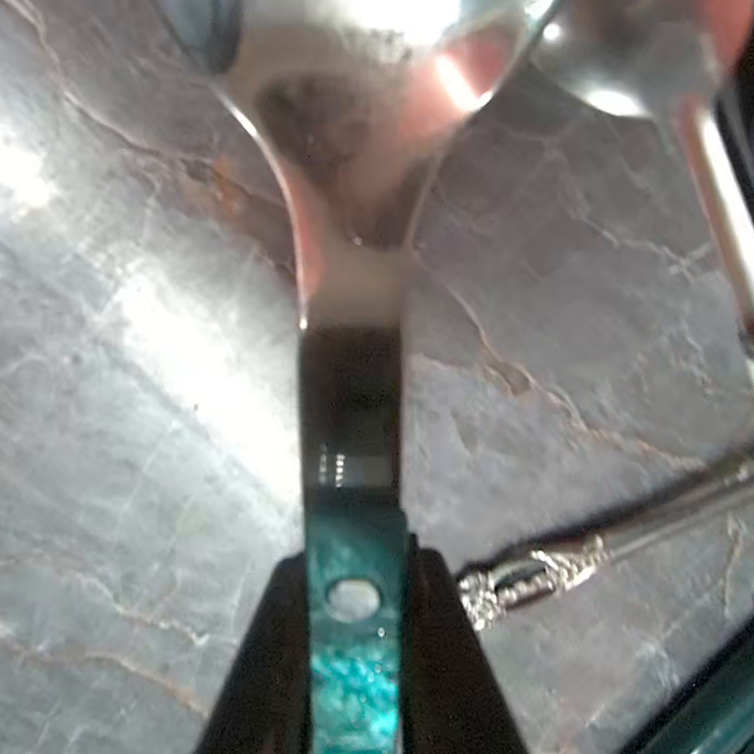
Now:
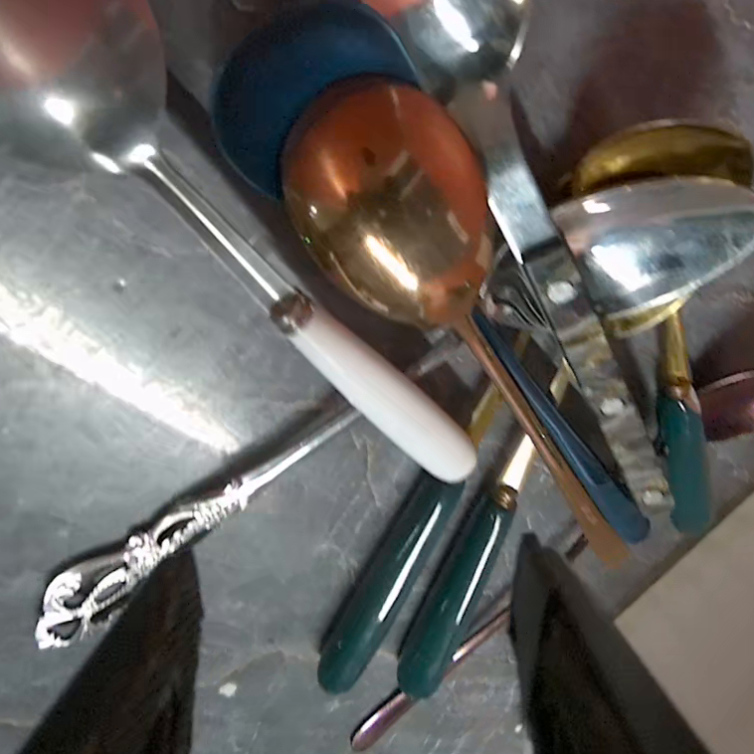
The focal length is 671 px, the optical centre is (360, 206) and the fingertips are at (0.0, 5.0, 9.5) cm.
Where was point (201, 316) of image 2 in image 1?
[623, 326]
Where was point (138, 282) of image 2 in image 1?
[576, 268]
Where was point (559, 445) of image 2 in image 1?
out of view
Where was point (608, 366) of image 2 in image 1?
out of view
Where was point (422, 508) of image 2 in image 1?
out of view
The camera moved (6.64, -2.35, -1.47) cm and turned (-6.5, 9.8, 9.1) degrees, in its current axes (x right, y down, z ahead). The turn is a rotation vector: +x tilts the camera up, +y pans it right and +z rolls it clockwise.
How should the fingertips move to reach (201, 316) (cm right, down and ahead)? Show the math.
In image 1: (623, 326)
Lens distortion: small
Corrected for the turn = (623, 326) rotated by (6.5, -9.8, -9.1) degrees = (505, 213)
Disparity in x = 505 - 201 = 304 px
Pixels from centre = 505 - 360 = 145 px
Depth = (focal length * move right - pixels from centre * move ahead) / disparity = (671 * 6.64 - 145 * (-1.47)) / 304 = (4455.44 - (-213.15)) / 304 = 4668.59 / 304 = 15.4 cm
Right of the camera = (x - centre x) * depth / focal length = (201 - 360) * 15.4 / 671 = -3.6 cm
Down from the camera = (y - centre y) * depth / focal length = (316 - 206) * 15.4 / 671 = 2.5 cm
From the fingertips = (right, down, depth) - fingertips = (-3.6, 2.5, 15.4) - (0.0, 5.0, 9.5) = (-3.6, -2.5, 5.9) cm
Between the fingers? no
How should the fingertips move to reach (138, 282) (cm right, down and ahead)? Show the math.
In image 1: (576, 268)
Lens distortion: small
Corrected for the turn = (576, 268) rotated by (6.5, -9.8, -9.1) degrees = (456, 166)
Disparity in x = 456 - 138 = 318 px
Pixels from centre = 456 - 360 = 96 px
Depth = (focal length * move right - pixels from centre * move ahead) / disparity = (671 * 6.64 - 96 * (-1.47)) / 318 = (4455.44 - (-141.12)) / 318 = 4596.56 / 318 = 14.5 cm
Right of the camera = (x - centre x) * depth / focal length = (138 - 360) * 14.5 / 671 = -4.8 cm
Down from the camera = (y - centre y) * depth / focal length = (282 - 206) * 14.5 / 671 = 1.6 cm
From the fingertips = (right, down, depth) - fingertips = (-4.8, 1.6, 14.5) - (0.0, 5.0, 9.5) = (-4.8, -3.4, 5.0) cm
Between the fingers? no
